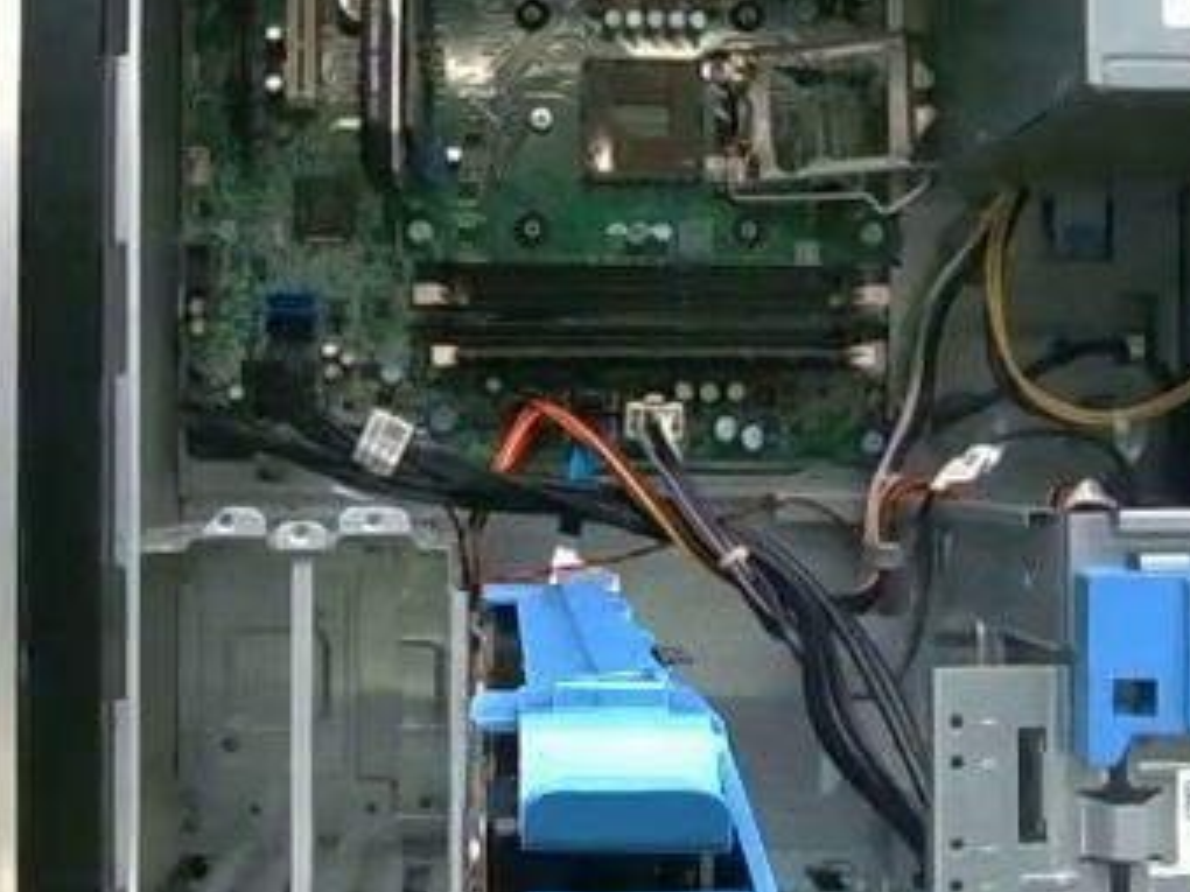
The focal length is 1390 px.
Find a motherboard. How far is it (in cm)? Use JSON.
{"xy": [540, 64], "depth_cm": 48.1}
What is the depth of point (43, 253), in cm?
32.0
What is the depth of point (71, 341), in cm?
32.0
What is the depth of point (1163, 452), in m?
0.486
